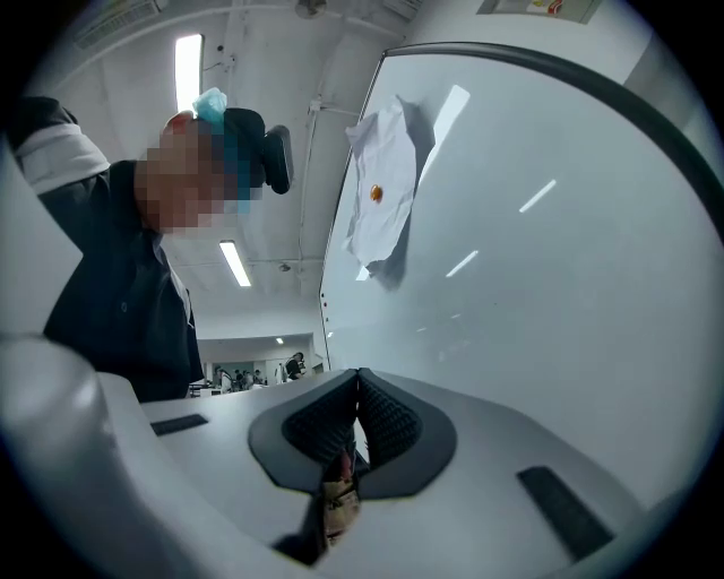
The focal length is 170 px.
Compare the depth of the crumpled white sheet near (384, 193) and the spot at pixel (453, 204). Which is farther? The crumpled white sheet near (384, 193).
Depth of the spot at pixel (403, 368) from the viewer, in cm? 27.2 cm.
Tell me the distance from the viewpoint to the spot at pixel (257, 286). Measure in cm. 311.1 cm.
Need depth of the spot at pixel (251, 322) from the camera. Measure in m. 3.250 m.
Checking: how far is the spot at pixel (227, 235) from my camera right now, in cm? 196.6 cm.
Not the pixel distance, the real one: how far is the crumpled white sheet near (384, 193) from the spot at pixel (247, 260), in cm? 289.5 cm.
